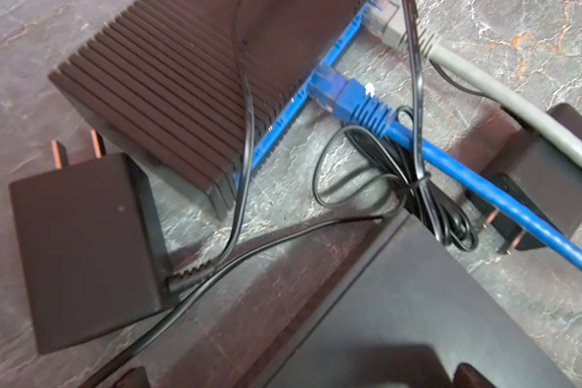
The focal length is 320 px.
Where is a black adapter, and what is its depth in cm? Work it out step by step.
Pixel: (87, 223)
Edge pixels: (70, 165), (110, 331)
Apparent span = √((110 - 70)² + (331 - 165)²) = 171 px
Actual span ≈ 4.9 cm
Distance from the camera = focal length · actual span / apparent span = 320 · 4.9 / 171 = 9.2 cm
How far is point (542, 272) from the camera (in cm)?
14.1
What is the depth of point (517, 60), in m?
0.170
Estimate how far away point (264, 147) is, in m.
0.115
